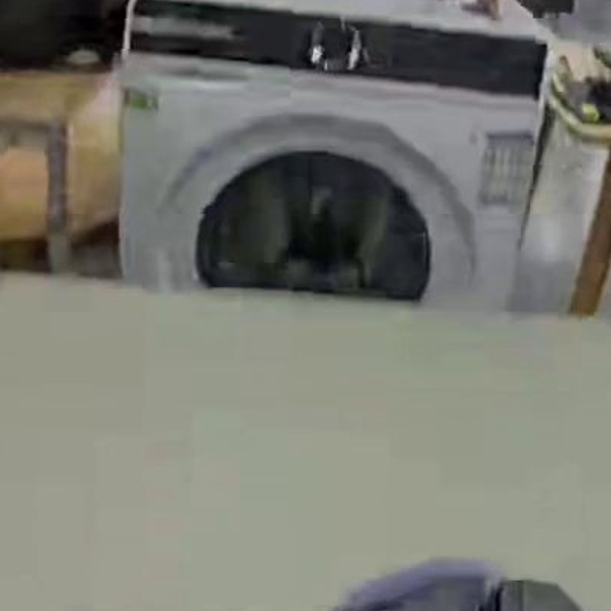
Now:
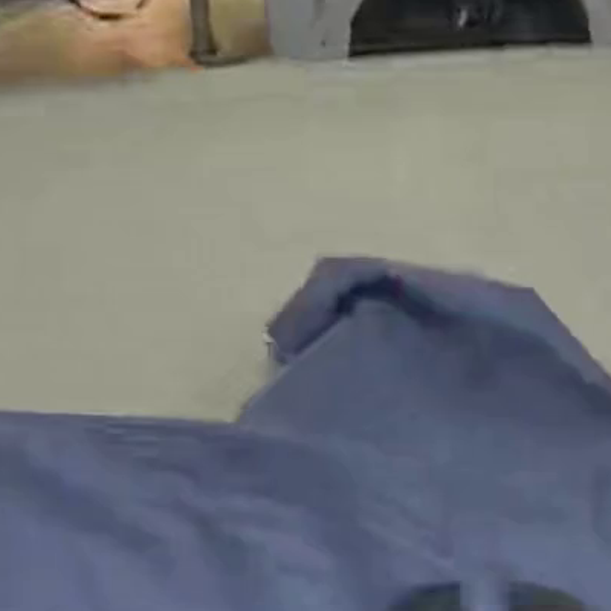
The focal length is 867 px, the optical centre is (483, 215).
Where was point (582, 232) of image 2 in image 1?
[334, 575]
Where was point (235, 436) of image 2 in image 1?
out of view
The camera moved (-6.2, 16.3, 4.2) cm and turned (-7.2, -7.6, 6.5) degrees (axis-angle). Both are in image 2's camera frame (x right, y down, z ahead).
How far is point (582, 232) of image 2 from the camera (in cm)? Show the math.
In image 1: (334, 575)
Lens distortion: too large to triangulate
Depth by eye: about 53.0 cm
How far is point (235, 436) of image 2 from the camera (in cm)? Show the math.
In image 1: out of view, so can't triangulate
Depth by eye: about 33.0 cm
